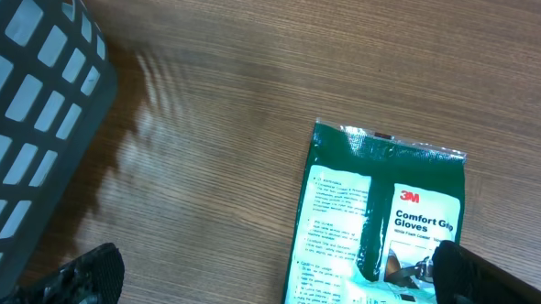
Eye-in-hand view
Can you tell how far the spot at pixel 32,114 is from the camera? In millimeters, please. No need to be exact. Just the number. 184
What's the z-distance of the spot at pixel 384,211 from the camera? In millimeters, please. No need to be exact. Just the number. 240
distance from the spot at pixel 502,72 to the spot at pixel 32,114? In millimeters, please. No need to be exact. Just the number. 395
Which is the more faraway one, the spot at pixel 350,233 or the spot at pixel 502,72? spot at pixel 502,72
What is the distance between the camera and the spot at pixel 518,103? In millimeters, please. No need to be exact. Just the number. 280
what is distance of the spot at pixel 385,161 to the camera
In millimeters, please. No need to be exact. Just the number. 255
